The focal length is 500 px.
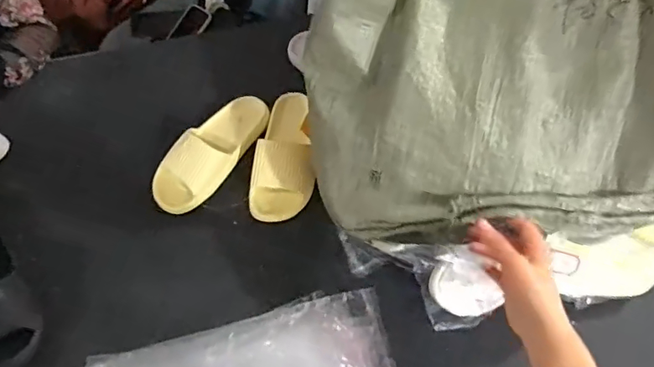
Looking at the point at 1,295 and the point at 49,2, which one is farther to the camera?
the point at 49,2

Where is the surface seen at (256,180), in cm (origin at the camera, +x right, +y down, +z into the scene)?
(-11.7, -0.5, 82.6)

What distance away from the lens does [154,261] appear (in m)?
0.799

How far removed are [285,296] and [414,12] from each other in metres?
0.447

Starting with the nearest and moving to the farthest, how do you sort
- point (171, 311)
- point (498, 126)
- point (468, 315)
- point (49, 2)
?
point (498, 126), point (468, 315), point (171, 311), point (49, 2)

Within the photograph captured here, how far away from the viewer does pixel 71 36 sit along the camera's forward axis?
4.296 feet

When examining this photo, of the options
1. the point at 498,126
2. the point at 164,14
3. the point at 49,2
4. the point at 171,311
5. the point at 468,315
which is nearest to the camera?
the point at 498,126

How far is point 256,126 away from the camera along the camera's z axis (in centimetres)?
88.3

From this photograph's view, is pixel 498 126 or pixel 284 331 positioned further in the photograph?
pixel 284 331

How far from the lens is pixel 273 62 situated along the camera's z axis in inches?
56.75

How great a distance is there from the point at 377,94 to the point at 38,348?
0.601 m

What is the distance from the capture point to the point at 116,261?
78.2 centimetres

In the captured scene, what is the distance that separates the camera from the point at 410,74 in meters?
0.582

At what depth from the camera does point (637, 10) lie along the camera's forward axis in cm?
54.1

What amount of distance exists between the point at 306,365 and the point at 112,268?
341 millimetres

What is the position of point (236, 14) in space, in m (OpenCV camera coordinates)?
(-0.259, -0.486, 1.440)

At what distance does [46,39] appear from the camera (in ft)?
3.277

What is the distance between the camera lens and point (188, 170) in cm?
83.1

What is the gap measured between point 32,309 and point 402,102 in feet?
1.943

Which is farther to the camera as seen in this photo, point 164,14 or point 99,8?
point 164,14

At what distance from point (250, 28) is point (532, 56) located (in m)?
1.021

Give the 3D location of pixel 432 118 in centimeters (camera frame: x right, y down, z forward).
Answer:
(12.1, -7.5, 57.6)

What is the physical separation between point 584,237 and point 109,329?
0.669m
